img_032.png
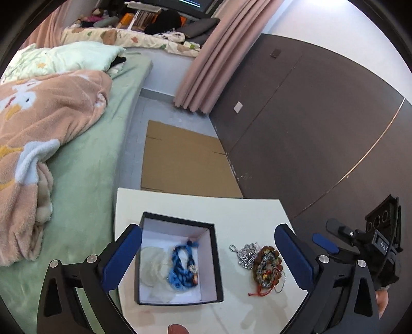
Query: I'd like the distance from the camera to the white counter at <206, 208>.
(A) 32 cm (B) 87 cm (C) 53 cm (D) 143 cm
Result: A
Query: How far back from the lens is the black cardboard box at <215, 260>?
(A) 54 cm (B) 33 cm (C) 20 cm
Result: C
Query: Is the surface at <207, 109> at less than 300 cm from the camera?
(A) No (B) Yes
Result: B
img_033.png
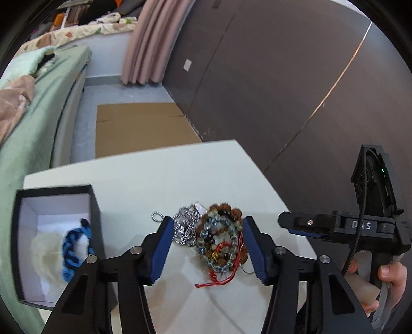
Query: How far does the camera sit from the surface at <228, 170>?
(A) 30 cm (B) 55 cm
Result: A
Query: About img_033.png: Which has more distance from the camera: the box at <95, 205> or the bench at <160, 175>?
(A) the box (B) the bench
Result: B
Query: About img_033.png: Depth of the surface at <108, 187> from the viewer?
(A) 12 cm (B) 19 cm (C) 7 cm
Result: B
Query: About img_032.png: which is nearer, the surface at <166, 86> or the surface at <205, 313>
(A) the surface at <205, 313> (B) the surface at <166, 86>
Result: A
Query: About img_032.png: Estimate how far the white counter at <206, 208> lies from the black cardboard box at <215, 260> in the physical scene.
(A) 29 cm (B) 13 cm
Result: B
